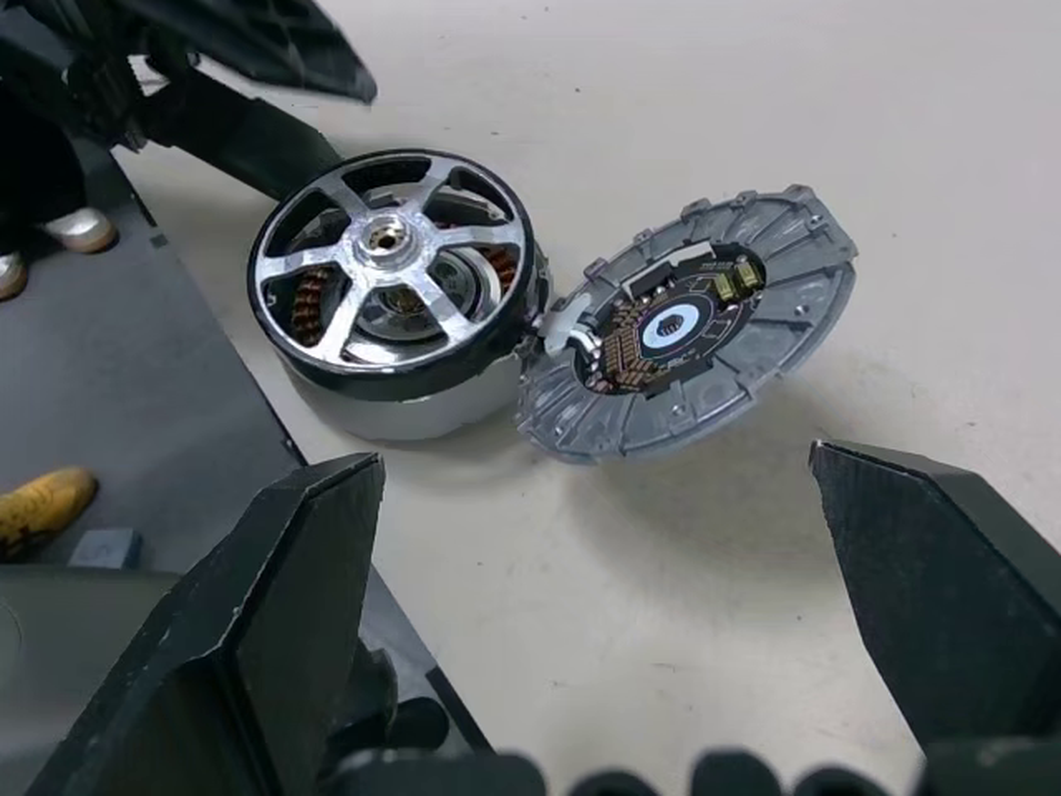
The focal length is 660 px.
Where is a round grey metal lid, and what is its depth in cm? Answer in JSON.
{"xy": [720, 299], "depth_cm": 15.8}
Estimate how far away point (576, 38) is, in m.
0.347
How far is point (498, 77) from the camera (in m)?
0.327
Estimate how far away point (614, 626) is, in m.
0.174
